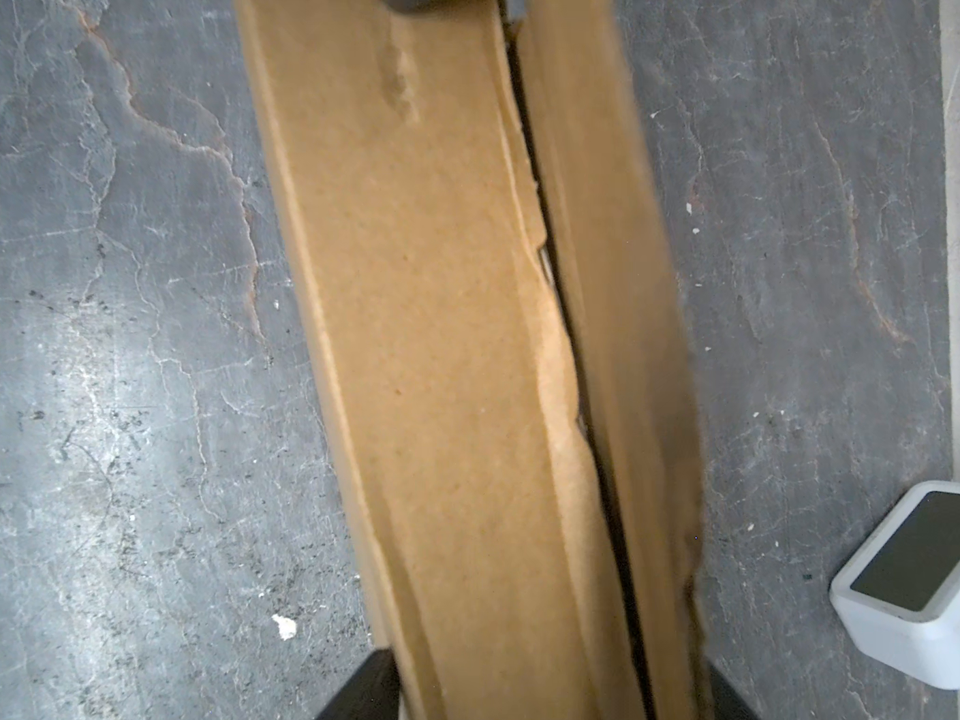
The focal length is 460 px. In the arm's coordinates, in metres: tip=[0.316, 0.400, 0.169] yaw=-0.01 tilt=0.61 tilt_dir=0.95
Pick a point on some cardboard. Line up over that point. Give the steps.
Cardboard: pixel (469, 472)
Spot straight below the gripper: (421, 520)
Gap right in the image ≈ -0.015 m (measured in the arm's xy plane; from this camera angle, the point appears right of the landing spot)
Gap up in the image ≈ 0.040 m
Image right, in the arm's axes = (cos(yaw), sin(yaw)) = (cos(-0.01), sin(-0.01)) = (1.000, -0.010)
Image up, in the arm's axes = (-sin(yaw), cos(yaw)) = (0.010, 1.000)
Move = gap right * image right + gap up * image up = -0.015 * (1.000, -0.010) + 0.040 * (0.010, 1.000) = (-0.015, 0.040) m
Target = tip + move = (0.316, 0.400) + (-0.015, 0.040) = (0.301, 0.440) m
Length of the move = sqrt((-0.015)^2 + 0.040^2) = 0.043 m
Lined up before moving (within 0.02 m)? 0.043 >= 0.02, so no
